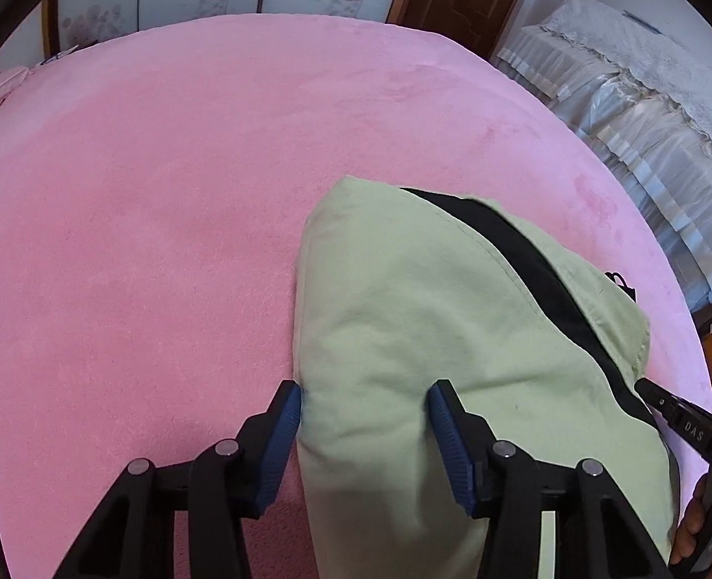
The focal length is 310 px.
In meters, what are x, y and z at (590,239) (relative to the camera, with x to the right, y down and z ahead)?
(0.207, -0.049, 0.218)

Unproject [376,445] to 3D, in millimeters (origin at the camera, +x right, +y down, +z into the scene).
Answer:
(7, 56, 103)

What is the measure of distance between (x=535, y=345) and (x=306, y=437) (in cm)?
11.7

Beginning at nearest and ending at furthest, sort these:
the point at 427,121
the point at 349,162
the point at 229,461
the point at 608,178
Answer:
the point at 229,461, the point at 349,162, the point at 427,121, the point at 608,178

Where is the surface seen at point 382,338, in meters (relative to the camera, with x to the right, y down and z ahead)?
(0.010, 0.019, 0.119)

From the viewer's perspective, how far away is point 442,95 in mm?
318

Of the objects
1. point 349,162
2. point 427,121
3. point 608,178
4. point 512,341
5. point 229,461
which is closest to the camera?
point 229,461

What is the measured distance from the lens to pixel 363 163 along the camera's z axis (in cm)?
20.0

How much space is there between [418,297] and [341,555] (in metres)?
0.11

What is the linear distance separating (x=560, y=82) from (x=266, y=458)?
50.73 inches

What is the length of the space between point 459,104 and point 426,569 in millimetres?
413

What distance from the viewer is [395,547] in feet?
0.28

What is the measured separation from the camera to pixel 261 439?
0.07 meters

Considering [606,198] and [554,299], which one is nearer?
[554,299]

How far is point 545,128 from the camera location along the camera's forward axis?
35.4 centimetres

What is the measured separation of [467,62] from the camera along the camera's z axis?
0.49 meters

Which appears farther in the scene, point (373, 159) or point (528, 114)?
point (528, 114)

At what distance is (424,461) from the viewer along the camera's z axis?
102 mm

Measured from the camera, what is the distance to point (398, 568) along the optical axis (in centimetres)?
8.0

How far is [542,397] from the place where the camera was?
0.406ft

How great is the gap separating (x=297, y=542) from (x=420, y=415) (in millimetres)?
77

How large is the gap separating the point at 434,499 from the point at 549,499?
0.173 ft
